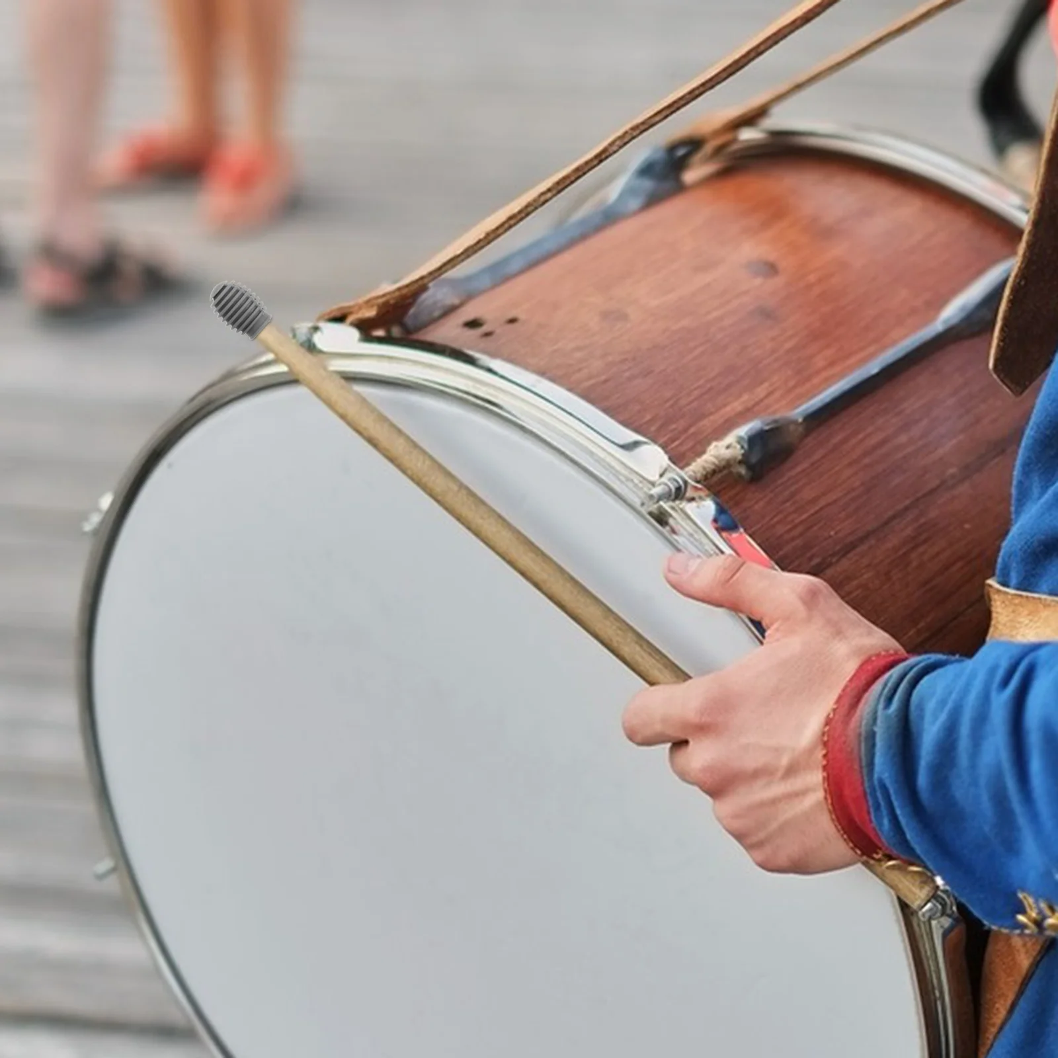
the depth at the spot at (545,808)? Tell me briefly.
Around 1.66 m.

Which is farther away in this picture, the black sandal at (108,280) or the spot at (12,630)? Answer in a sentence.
The black sandal at (108,280), it's more distant.

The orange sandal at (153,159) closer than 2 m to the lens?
No.

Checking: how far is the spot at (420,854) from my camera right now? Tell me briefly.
Around 1.74 m.

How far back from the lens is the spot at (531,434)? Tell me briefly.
1.56 m or so.

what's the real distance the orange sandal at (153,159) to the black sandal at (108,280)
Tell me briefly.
Best guess: 0.44 m.

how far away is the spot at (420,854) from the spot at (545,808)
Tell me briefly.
Roughly 0.13 m in a straight line.

